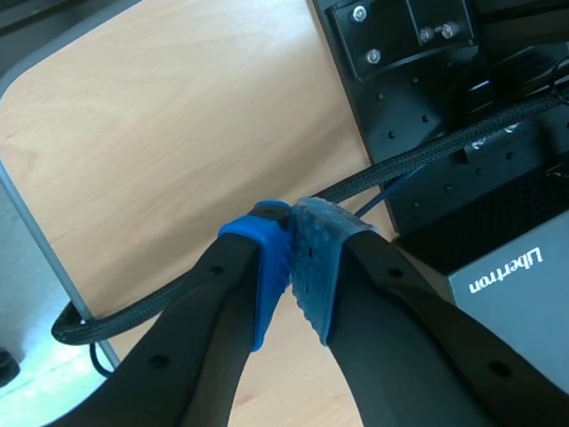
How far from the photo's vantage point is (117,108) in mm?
317

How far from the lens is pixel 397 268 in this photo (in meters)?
0.095

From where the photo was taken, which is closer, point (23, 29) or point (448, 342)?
point (448, 342)

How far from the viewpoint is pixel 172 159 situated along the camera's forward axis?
1.100 ft

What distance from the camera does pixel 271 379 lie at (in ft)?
1.326

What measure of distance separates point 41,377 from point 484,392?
1.272 metres

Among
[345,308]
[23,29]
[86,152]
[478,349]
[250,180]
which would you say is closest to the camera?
[478,349]

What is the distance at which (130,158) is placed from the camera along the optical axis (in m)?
0.327

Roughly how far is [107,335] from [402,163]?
240 millimetres

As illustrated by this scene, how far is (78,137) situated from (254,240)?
25.4 cm

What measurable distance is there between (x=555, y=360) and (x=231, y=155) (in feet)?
0.928

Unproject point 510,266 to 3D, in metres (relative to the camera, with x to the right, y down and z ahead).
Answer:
(0.152, 0.036, 0.334)

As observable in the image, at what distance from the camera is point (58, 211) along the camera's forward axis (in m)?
0.324

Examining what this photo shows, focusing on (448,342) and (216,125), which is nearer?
(448,342)

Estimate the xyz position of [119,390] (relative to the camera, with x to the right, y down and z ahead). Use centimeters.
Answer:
(-2.2, 2.4, 6.3)

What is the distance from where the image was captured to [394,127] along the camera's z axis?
14.44 inches

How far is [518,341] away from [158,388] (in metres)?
0.349

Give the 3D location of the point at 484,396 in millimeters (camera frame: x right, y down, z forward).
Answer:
(26, 24, 64)

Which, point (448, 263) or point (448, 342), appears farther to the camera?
point (448, 263)

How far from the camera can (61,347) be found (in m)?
1.109

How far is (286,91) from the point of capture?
0.345m

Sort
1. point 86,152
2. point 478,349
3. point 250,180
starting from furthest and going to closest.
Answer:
point 250,180
point 86,152
point 478,349

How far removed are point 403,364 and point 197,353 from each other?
0.036 m
